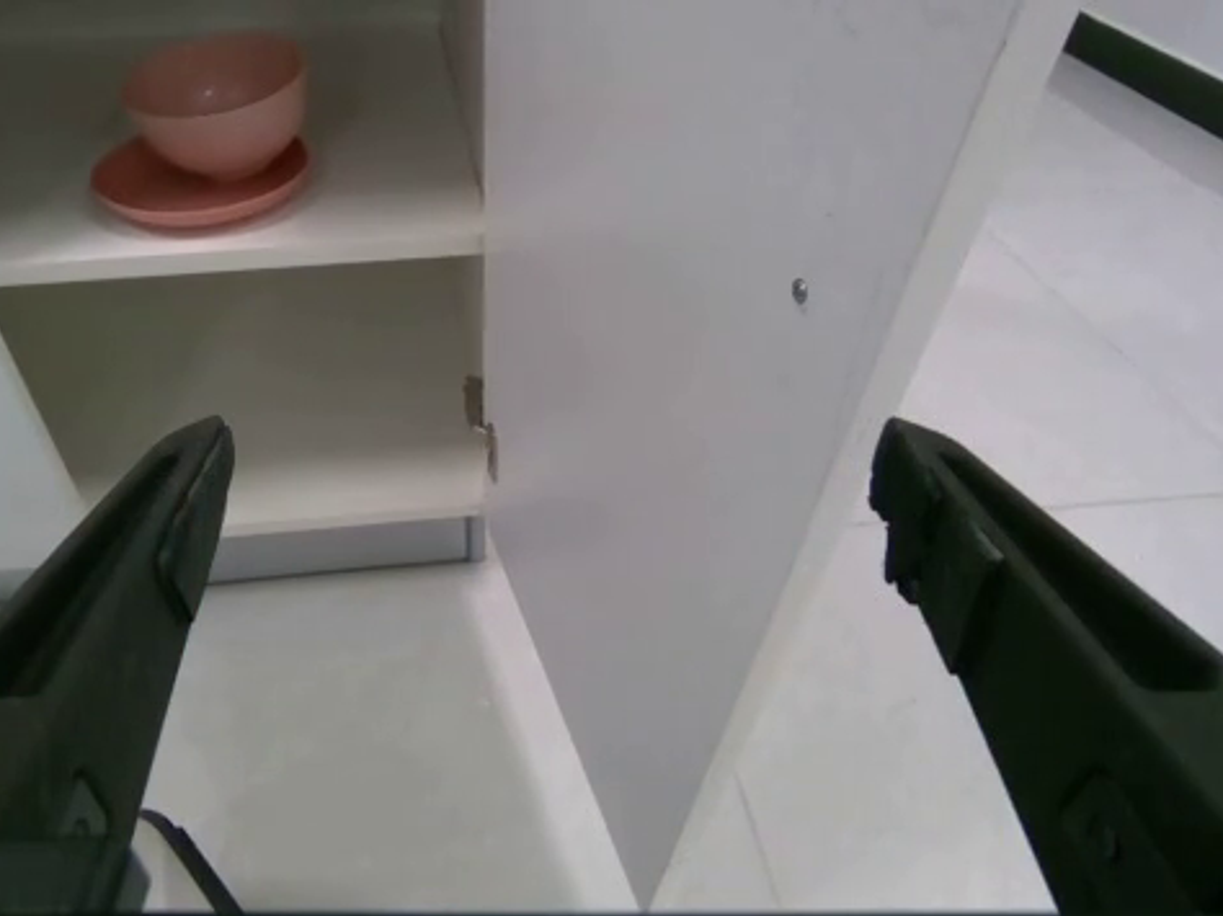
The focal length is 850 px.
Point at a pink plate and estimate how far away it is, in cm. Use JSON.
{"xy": [150, 192], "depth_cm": 66.2}
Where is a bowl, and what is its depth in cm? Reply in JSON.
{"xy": [207, 68], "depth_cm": 70.3}
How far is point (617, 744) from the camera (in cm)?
53.6
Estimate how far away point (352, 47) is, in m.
0.939
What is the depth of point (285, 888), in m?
0.702
